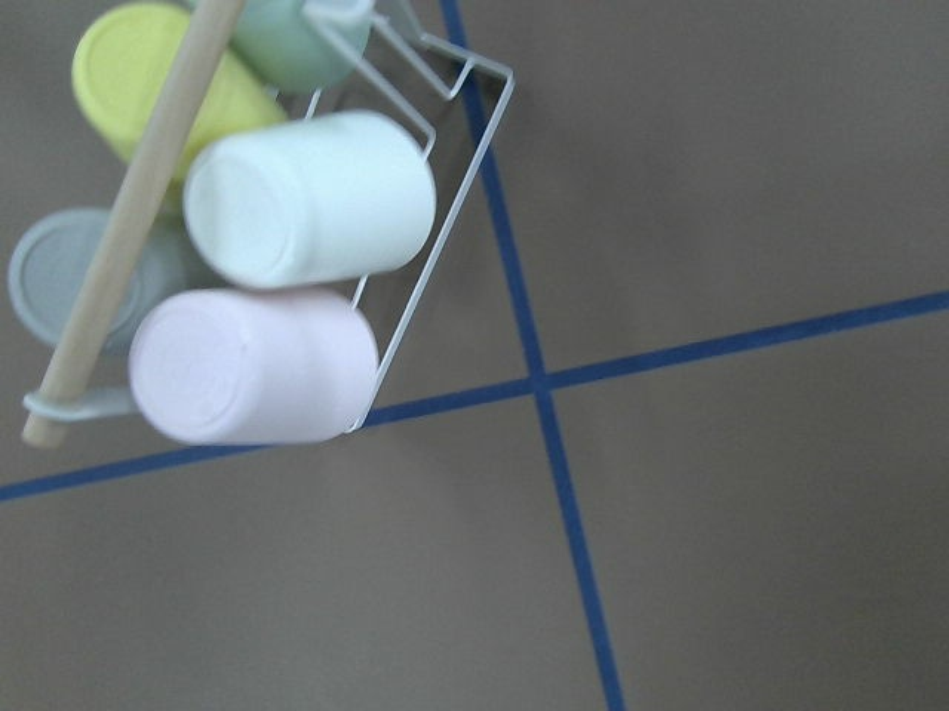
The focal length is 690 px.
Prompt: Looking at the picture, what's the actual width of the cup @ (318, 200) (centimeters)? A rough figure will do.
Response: That'd be about 6 centimeters.

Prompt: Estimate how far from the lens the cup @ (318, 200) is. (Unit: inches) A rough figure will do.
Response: Around 10 inches.

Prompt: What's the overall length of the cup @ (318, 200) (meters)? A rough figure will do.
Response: Roughly 0.10 meters at its longest.

